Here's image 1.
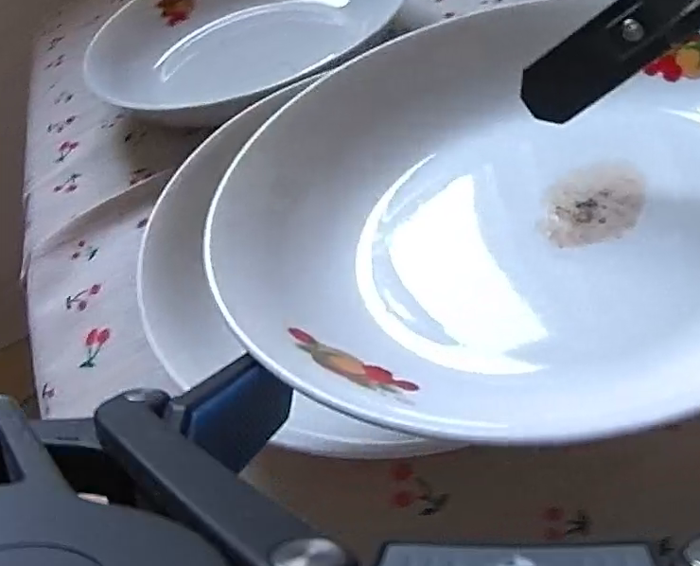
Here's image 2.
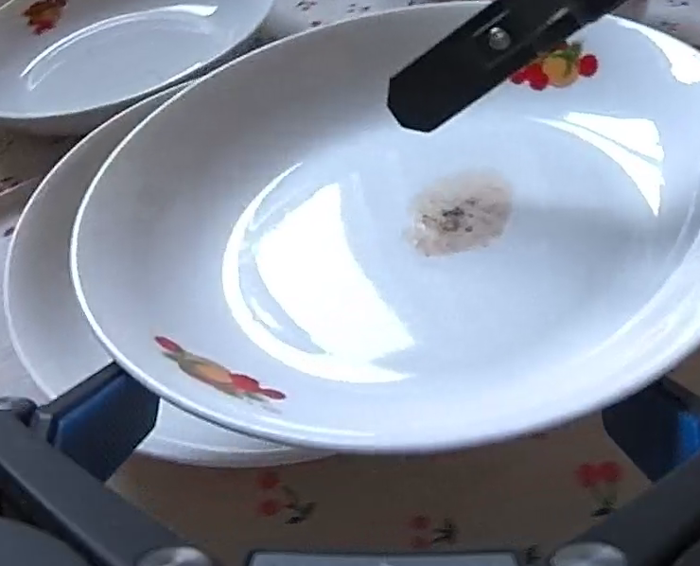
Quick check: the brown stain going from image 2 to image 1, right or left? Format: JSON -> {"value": "right"}
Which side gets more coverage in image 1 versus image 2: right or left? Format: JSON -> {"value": "left"}
